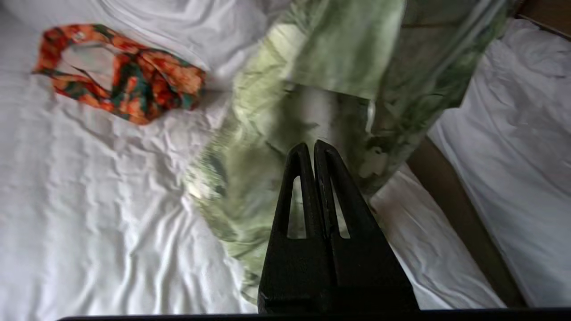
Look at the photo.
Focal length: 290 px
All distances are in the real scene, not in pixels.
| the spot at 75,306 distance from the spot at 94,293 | 3.0 cm |
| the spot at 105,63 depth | 76.7 cm |
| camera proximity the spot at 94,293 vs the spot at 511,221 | the spot at 94,293 |
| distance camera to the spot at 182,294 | 53.5 cm |
